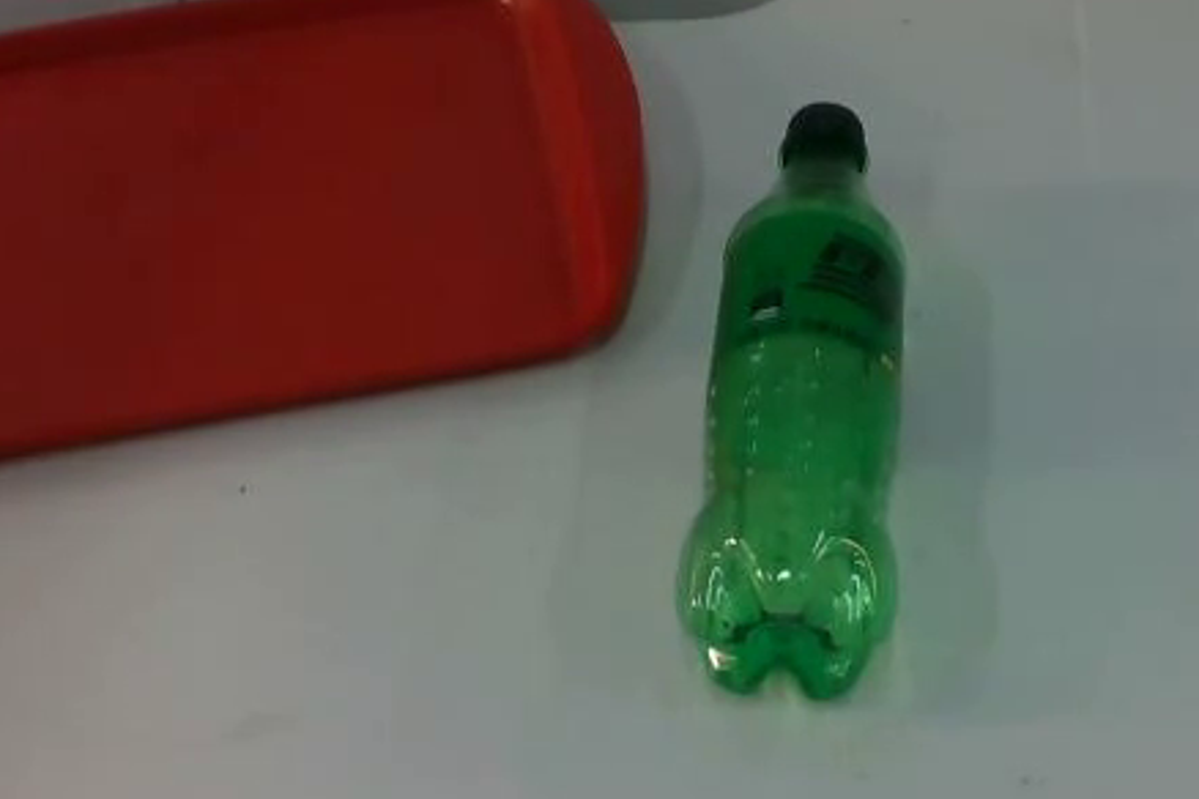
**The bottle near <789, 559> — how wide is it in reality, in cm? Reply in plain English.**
Measured across, the bottle near <789, 559> comes to 5.8 cm.

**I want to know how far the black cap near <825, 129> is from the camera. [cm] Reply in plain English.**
Along the camera's viewing axis, the black cap near <825, 129> is 59.5 cm out.

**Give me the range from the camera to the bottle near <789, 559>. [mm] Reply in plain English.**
The camera is separated from the bottle near <789, 559> by 454 mm.

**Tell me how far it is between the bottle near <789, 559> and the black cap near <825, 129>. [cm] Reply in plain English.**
The actual distance between the bottle near <789, 559> and the black cap near <825, 129> is close to 21.2 cm.

